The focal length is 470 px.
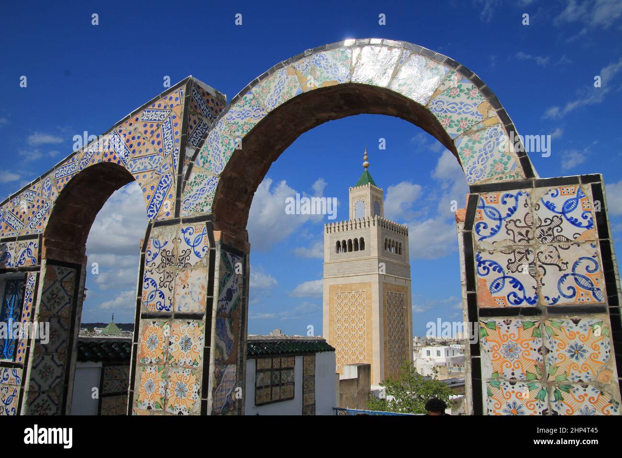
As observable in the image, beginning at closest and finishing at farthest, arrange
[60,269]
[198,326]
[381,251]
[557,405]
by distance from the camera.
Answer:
1. [557,405]
2. [198,326]
3. [60,269]
4. [381,251]

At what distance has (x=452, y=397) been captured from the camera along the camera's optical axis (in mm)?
18938

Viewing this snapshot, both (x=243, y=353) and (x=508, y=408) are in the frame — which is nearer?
(x=508, y=408)

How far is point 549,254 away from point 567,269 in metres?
0.12

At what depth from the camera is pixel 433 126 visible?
3324 mm

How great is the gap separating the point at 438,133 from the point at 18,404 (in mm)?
4494

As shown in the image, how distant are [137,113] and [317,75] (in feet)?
6.24

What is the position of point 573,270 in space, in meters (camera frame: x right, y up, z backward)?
(1.45, -0.23, -2.58)

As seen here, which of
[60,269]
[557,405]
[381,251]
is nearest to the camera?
[557,405]

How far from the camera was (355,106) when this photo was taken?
3.71 meters

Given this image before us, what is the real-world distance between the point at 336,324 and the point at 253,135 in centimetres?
2134

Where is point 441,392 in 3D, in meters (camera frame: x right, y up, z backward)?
(3.96, -4.93, -14.10)

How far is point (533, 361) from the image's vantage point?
2.56 metres

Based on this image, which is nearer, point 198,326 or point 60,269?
point 198,326

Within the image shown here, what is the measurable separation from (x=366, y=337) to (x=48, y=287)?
64.3 ft

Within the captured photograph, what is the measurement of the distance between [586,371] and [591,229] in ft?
2.50

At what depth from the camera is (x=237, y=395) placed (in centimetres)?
365

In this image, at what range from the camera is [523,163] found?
2783mm

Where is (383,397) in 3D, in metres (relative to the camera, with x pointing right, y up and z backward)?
(2.54, -5.89, -16.33)

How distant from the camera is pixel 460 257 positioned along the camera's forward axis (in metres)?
2.84

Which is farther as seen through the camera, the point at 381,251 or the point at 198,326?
the point at 381,251

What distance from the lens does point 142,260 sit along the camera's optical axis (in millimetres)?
3914
